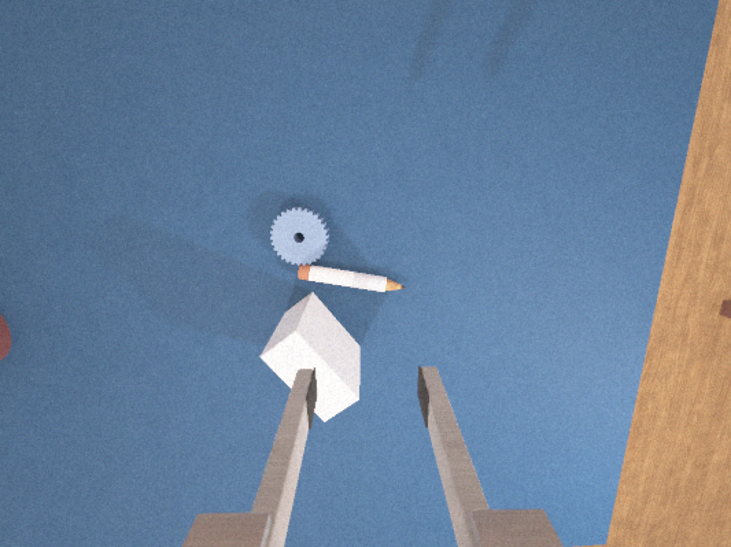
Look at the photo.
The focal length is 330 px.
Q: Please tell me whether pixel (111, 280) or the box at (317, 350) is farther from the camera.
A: pixel (111, 280)
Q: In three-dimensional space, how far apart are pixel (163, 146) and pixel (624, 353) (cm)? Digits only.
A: 50.7
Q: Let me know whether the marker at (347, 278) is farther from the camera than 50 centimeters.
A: nope
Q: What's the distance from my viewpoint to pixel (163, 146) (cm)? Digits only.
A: 30.3
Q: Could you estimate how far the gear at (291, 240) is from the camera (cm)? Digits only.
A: 31.0
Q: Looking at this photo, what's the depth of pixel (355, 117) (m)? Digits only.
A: 0.298
